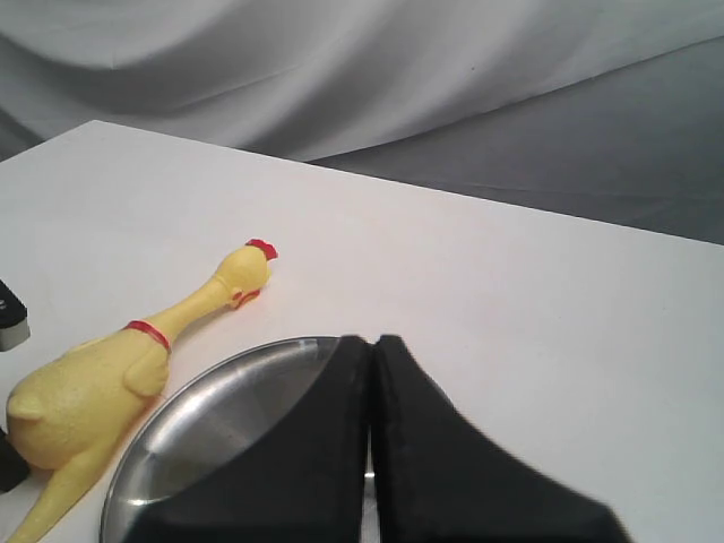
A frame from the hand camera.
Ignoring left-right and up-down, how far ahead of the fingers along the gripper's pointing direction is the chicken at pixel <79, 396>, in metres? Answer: 0.248
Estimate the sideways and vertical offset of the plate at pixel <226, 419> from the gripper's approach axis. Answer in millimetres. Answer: left: 110, down: 222
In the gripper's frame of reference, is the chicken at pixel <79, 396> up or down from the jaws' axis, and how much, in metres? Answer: down: 0.170
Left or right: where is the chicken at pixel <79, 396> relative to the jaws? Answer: left
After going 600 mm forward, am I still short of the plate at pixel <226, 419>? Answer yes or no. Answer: No
